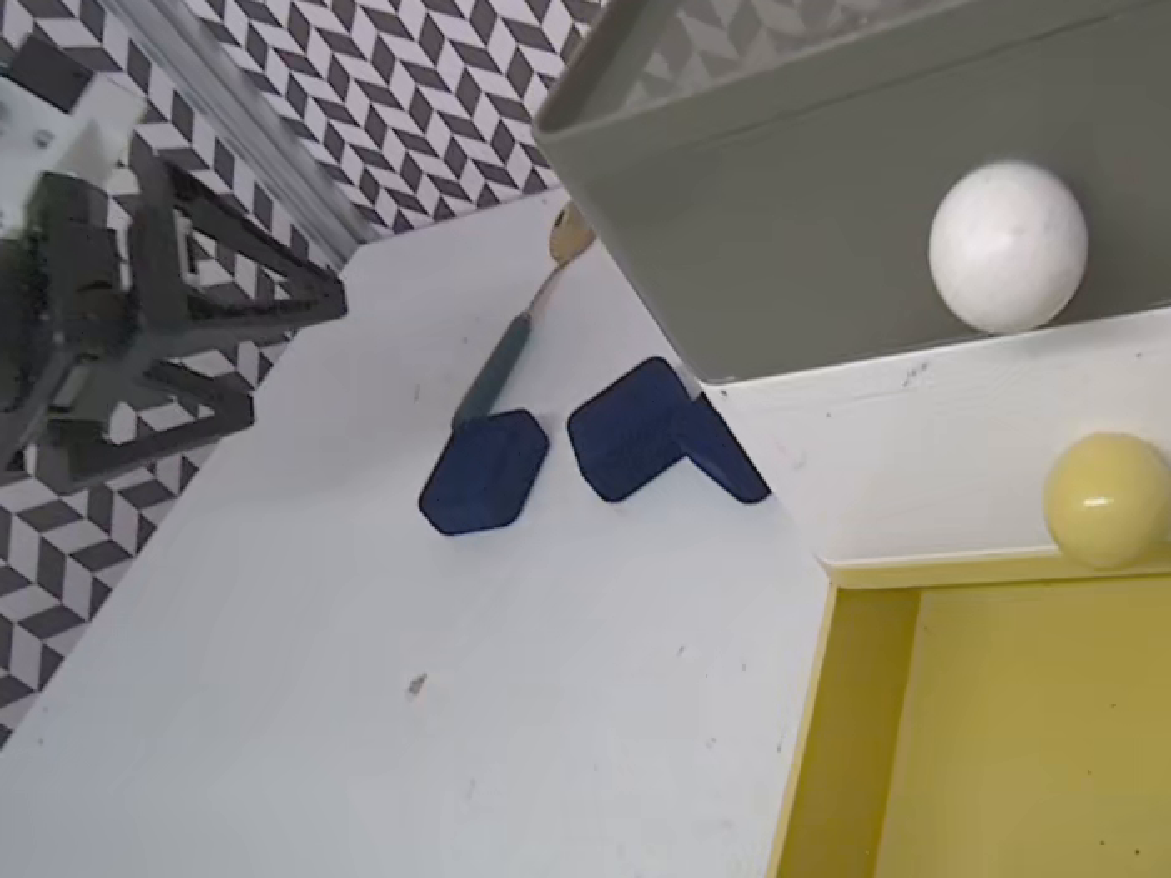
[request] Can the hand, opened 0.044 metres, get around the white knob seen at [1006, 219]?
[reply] yep
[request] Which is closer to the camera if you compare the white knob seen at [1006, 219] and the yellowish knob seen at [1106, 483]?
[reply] the white knob
